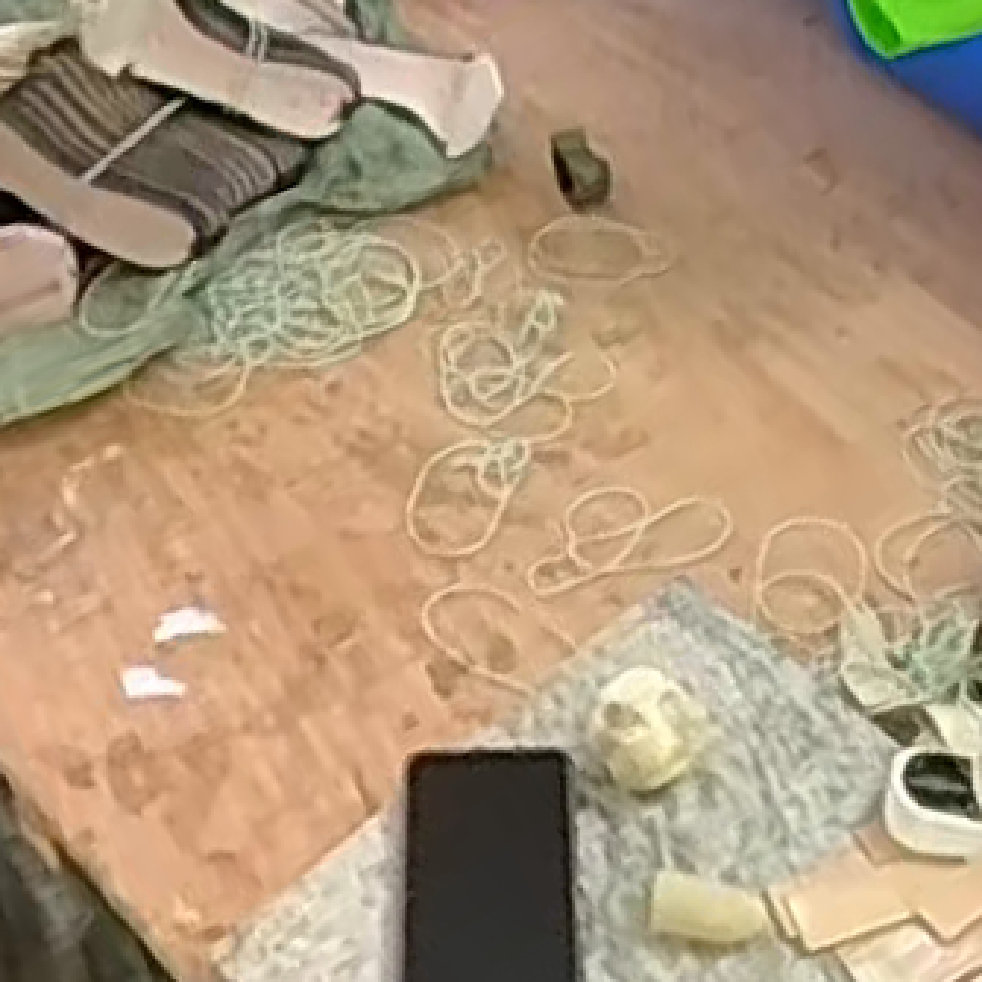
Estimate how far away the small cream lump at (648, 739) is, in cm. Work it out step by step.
Edge pixels: (642, 665), (642, 797)
Physical size ≈ 6.1 cm
Size in the image = 797 − 665 = 132 px
Focal length ≈ 1830 px
Depth = focal length × physical size / size in the image = 1830 × 6.1 / 132 = 84.6 cm
